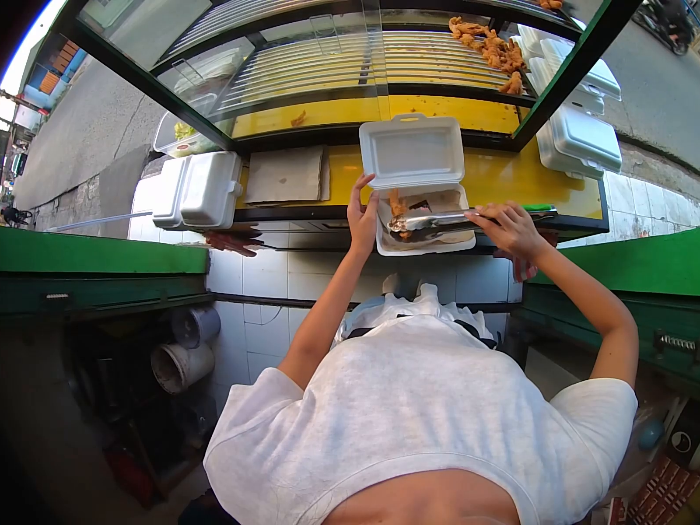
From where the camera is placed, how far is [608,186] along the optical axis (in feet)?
3.589

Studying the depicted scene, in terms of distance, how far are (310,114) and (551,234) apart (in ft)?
2.050

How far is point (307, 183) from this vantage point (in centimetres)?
55.4

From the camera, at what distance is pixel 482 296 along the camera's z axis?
1245mm

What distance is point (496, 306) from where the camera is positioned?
1.256m

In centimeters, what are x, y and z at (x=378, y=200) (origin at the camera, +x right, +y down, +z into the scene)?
(5.0, -11.2, 47.9)

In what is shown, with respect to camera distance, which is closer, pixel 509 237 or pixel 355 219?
pixel 509 237

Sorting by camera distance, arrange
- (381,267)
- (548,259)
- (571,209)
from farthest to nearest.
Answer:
(381,267) → (571,209) → (548,259)

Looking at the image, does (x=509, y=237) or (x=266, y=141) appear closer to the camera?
(x=509, y=237)

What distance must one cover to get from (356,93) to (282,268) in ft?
3.435

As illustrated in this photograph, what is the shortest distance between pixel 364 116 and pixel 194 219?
434 millimetres

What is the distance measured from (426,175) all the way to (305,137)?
11.05 inches

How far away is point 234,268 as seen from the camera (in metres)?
1.501

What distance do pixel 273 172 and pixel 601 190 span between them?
2.633ft

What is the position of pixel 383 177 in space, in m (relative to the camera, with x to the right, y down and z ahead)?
(0.061, -0.160, 0.491)

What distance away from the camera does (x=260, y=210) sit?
0.595m

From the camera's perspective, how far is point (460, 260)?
49.95 inches

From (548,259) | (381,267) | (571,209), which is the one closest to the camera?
(548,259)

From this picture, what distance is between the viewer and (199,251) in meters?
1.401

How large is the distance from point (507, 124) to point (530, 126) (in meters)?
0.091

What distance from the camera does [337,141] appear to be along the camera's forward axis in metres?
0.544

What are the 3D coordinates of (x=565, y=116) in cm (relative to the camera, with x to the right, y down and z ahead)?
(40.2, -28.2, 33.1)
